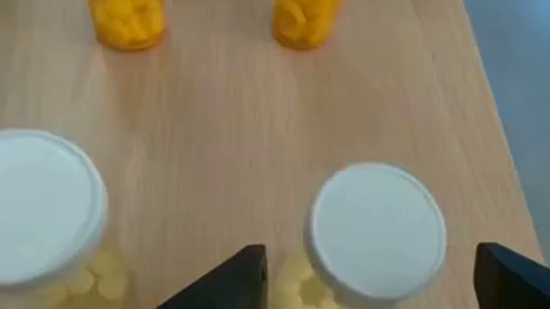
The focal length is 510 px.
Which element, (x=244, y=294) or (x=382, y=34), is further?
(x=382, y=34)

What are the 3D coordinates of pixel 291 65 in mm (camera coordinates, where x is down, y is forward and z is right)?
(-31, 181, 6)

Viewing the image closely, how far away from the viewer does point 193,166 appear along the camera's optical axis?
15.9 cm

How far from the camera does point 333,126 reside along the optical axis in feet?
0.566

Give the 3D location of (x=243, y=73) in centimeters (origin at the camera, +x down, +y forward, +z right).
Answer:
(-2.7, 17.7, -1.0)

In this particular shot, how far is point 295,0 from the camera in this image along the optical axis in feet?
0.553

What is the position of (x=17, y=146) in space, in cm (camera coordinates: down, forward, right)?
(-0.1, 8.6, -4.1)

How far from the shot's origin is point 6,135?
87 millimetres

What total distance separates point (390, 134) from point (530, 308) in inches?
4.03

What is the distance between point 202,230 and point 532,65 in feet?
5.524

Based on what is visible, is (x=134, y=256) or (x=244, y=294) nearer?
(x=244, y=294)

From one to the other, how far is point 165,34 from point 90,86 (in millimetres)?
31

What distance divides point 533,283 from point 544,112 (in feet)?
5.332

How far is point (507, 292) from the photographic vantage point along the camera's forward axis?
0.280 feet

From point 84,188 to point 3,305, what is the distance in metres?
0.068

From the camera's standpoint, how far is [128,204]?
15.2 cm

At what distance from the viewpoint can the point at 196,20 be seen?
18.2cm

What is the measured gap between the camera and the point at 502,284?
0.087 m

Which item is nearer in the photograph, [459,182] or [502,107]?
[459,182]

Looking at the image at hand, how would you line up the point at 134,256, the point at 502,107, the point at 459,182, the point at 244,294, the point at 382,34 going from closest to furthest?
1. the point at 244,294
2. the point at 134,256
3. the point at 459,182
4. the point at 382,34
5. the point at 502,107

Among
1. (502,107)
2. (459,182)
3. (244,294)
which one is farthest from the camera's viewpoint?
(502,107)

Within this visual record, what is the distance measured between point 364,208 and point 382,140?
86mm

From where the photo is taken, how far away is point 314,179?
16.3 centimetres
